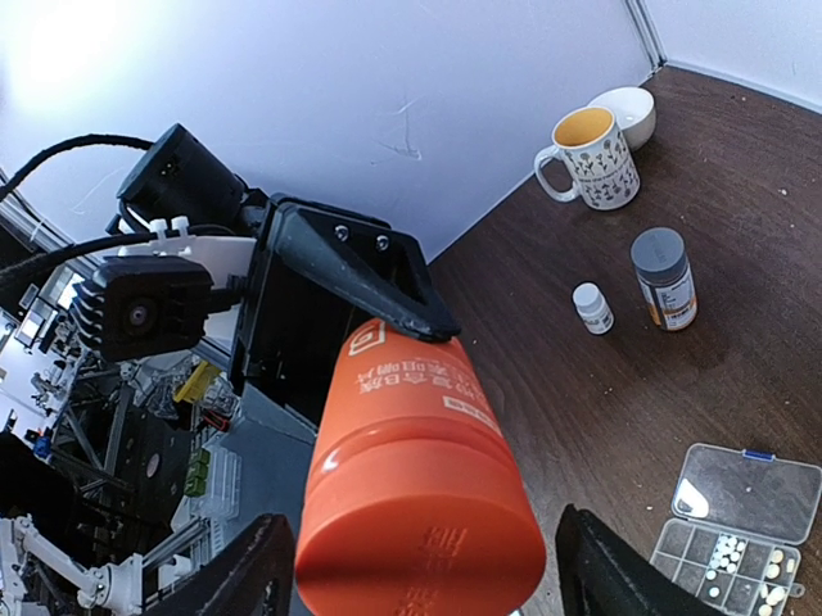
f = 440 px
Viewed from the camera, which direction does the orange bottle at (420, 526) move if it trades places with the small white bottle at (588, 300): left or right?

right

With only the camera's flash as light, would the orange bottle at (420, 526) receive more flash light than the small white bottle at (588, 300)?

yes

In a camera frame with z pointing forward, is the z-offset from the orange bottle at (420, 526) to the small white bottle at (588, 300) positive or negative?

positive

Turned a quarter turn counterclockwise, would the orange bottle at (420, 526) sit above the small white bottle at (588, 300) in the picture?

no

